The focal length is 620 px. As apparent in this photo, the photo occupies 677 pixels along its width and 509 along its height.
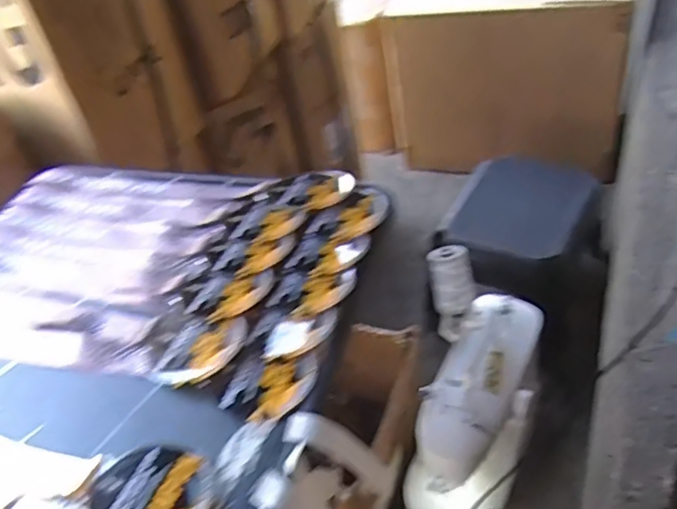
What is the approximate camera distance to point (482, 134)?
1696 millimetres

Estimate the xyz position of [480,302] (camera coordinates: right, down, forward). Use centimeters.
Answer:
(23.9, 8.1, 103.6)

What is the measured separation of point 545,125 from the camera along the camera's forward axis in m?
1.58

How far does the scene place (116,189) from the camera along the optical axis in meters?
0.63

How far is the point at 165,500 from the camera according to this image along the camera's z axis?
14.24 inches

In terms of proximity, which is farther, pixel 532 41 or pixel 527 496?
pixel 532 41

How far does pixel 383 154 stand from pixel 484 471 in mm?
1063

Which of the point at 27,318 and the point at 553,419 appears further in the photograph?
the point at 553,419

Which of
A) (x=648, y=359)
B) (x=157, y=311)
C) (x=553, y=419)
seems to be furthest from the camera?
(x=553, y=419)

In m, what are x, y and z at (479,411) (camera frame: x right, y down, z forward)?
(0.204, 0.227, 0.886)

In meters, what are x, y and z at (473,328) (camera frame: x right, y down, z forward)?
(0.217, 0.119, 0.987)

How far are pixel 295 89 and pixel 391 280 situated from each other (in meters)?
0.52

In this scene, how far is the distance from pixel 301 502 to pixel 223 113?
0.81 meters

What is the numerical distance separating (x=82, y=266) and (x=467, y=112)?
4.314ft

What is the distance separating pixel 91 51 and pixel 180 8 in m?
0.21

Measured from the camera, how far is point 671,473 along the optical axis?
2.157 ft

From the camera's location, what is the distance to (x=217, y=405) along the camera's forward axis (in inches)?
16.23

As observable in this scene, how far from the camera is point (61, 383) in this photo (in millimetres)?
454

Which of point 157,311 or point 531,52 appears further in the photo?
point 531,52

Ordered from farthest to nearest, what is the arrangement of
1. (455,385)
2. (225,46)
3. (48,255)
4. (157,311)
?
(225,46) → (455,385) → (48,255) → (157,311)

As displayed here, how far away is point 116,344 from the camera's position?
469 millimetres

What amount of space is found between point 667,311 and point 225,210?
630 mm

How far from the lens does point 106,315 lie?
1.624 ft
